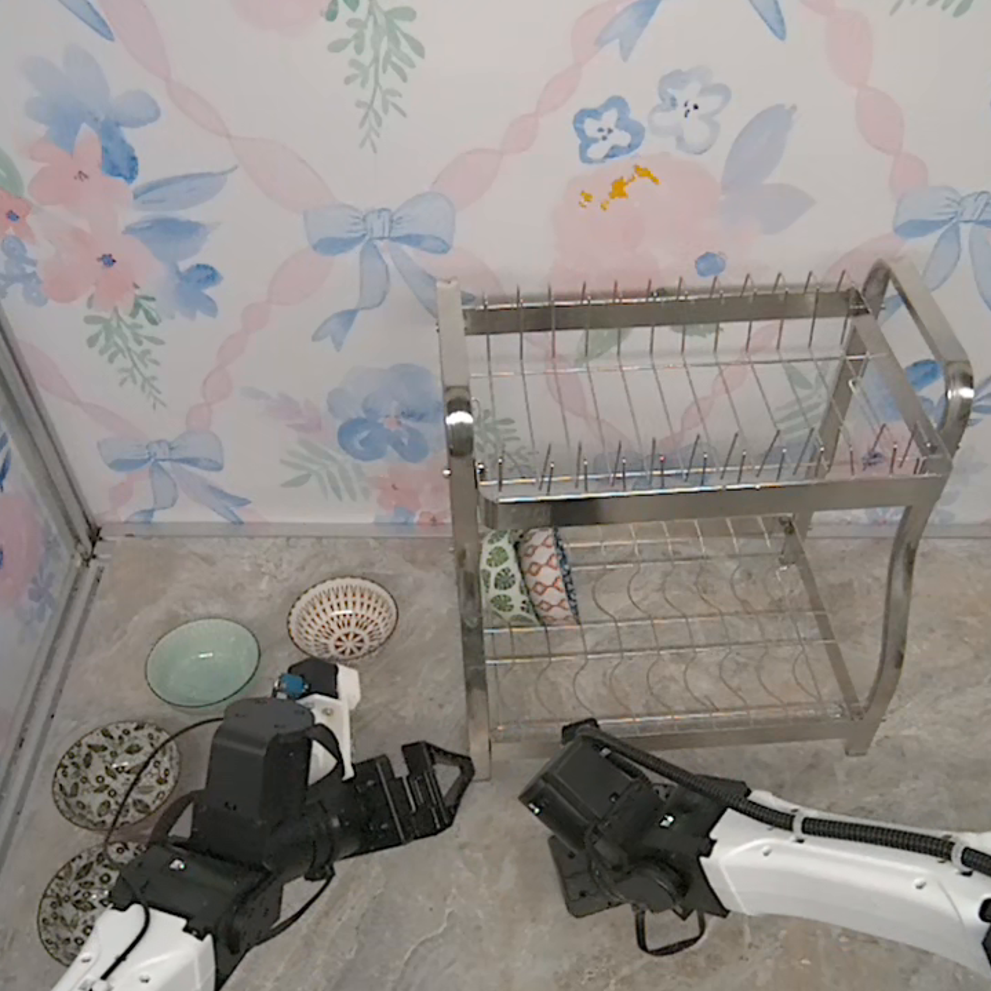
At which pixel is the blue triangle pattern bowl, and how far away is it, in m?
(539, 552), 1.037 m
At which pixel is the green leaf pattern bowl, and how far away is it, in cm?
(505, 598), 103.4 cm
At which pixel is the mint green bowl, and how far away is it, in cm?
(203, 663), 107.4 cm
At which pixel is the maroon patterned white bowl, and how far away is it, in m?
(345, 616), 1.128 m
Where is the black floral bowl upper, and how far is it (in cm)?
(112, 775), 100.2 cm
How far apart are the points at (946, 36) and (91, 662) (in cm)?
100.3
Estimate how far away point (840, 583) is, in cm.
118.1
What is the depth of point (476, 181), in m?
0.952
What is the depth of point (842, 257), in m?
1.008
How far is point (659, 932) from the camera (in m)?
0.920
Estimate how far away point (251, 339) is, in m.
1.073
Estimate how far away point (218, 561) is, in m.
1.207
